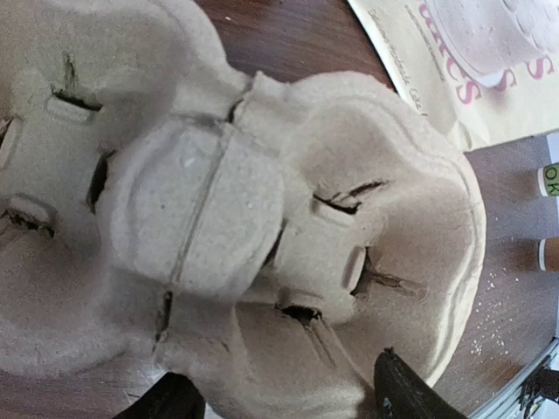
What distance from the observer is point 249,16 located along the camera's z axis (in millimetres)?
199

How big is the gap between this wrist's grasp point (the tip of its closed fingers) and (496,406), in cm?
48.5

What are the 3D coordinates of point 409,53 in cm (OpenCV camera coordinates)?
(11.4, -15.4, 23.1)

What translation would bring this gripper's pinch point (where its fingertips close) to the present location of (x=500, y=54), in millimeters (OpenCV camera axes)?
(165, -179, 69)

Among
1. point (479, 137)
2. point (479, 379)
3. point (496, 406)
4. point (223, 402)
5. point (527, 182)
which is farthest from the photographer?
point (527, 182)

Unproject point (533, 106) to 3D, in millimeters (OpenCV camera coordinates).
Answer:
(188, -85, 160)

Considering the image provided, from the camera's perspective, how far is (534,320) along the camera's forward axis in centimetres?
40.5

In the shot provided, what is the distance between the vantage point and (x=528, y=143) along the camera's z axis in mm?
457

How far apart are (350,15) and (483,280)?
34.4cm

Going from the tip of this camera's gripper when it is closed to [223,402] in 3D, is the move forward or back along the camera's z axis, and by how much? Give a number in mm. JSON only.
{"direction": "back", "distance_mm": 31}

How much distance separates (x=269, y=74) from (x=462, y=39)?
16.4 cm

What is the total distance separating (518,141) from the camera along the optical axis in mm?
421

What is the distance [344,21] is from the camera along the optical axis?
9.63 inches

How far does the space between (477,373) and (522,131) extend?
30.6 cm

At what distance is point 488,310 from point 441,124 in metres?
0.25

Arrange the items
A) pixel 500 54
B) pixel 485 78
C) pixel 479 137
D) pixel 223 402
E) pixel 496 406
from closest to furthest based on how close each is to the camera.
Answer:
pixel 223 402, pixel 500 54, pixel 485 78, pixel 479 137, pixel 496 406

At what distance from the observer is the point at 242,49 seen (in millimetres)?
193

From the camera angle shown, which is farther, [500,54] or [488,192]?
[488,192]

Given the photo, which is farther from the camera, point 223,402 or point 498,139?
point 498,139

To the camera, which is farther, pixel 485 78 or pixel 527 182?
pixel 527 182

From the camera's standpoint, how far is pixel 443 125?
0.771ft

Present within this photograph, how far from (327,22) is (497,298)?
400 millimetres

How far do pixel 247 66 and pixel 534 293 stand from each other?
0.60m

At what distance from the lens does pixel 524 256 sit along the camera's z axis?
384 millimetres

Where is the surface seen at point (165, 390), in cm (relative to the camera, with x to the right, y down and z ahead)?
(-3.3, 4.7, 6.5)

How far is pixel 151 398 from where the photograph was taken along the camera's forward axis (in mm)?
61

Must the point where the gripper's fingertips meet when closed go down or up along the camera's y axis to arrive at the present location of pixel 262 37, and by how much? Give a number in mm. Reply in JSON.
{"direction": "up", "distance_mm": 195}
